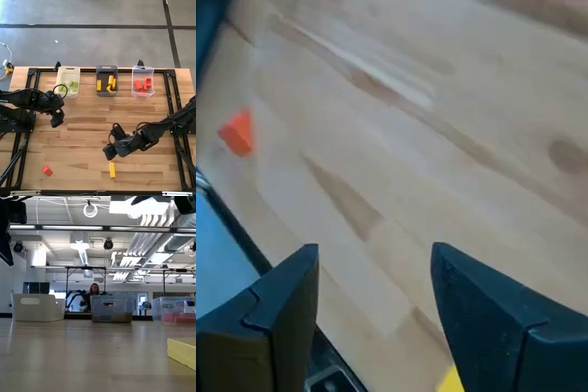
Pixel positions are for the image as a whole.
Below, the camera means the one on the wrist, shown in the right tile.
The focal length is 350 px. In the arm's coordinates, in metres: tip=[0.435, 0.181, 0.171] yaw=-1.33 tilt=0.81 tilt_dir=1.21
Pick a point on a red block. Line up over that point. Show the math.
Red block: at (235, 132)
Spot straight below the gripper: (527, 236)
Gap right in the image ≈ -0.303 m
Gap up in the image ≈ 0.112 m
Image right, in the arm's axes = (cos(yaw), sin(yaw)) = (cos(-1.33), sin(-1.33)) = (0.238, -0.971)
Image up, in the arm's axes = (-sin(yaw), cos(yaw)) = (0.971, 0.238)
Move = gap right × image right + gap up × image up = -0.303 × (0.238, -0.971) + 0.112 × (0.971, 0.238) = (0.037, 0.321) m
Target = tip + move = (0.435, 0.181) + (0.037, 0.321) = (0.472, 0.502) m
Distance to move = √(0.037² + 0.321²) = 0.323 m
Lined up before moving (within 0.02 m)? 0.323 ≥ 0.02, so no
